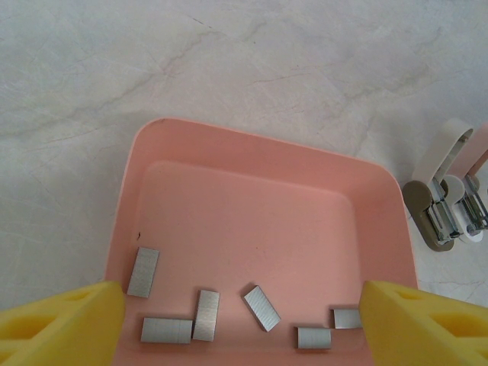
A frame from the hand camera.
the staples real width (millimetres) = 13
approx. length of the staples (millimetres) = 26
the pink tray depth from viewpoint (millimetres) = 213
